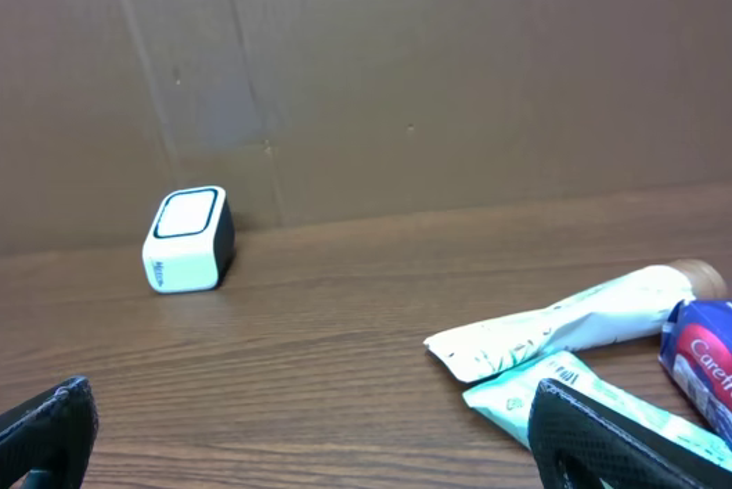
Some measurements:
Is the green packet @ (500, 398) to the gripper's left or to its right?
Right, no doubt.

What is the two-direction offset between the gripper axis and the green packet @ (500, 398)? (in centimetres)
Move 12.1 centimetres right and 14.1 centimetres down.

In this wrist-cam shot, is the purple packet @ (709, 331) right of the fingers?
yes

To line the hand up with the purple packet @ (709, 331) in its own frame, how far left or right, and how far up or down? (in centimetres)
You'd move 23.0 centimetres right and 8.5 centimetres down.

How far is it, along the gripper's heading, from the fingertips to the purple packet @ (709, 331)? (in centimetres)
About 14.2 centimetres, forward only.

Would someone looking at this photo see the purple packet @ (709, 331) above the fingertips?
Yes.

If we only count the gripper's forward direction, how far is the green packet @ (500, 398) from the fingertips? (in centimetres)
Around 14.7 centimetres to go.

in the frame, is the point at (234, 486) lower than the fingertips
Yes.

